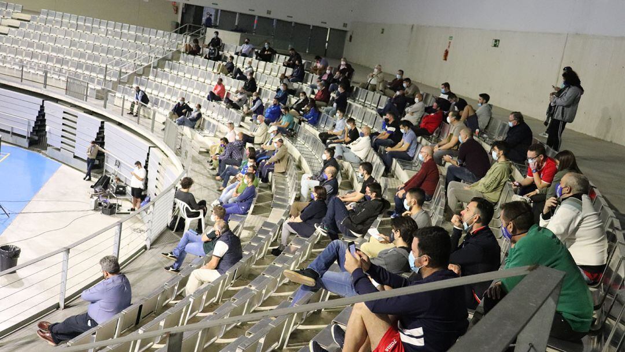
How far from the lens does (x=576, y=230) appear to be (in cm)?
429

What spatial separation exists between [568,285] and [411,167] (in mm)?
6085

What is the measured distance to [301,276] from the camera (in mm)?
4551

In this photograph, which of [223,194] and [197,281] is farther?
[223,194]

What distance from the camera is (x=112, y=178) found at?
17.6 metres

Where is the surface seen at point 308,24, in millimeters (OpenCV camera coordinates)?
(-191, -7672, 29406)

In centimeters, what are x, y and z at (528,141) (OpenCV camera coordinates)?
(294, -47, 788)

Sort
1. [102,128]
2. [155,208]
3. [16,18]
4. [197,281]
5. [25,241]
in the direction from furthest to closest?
[16,18] → [102,128] → [25,241] → [155,208] → [197,281]

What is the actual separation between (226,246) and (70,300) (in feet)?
6.95

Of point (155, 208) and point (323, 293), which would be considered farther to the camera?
point (155, 208)

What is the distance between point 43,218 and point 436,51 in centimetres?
1346

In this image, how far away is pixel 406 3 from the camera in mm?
23531

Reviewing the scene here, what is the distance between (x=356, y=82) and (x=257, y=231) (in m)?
12.5

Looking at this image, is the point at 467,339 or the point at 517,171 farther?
the point at 517,171

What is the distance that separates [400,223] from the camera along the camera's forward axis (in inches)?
187

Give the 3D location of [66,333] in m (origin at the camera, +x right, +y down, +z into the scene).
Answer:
(-2.52, 1.62, 5.95)

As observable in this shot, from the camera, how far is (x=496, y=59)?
52.3ft

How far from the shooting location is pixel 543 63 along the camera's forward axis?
44.9 ft

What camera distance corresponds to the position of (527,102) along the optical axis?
14055 millimetres

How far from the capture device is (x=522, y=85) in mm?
14414

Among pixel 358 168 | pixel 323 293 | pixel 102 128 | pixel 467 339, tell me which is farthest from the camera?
pixel 102 128

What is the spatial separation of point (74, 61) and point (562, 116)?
62.1 feet

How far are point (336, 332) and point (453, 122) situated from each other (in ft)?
19.5
